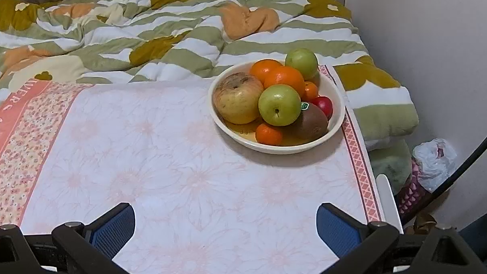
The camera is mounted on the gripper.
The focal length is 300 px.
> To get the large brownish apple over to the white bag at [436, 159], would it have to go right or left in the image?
Right.
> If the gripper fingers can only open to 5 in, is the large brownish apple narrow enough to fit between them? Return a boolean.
True
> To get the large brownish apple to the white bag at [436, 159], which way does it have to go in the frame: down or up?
Down.
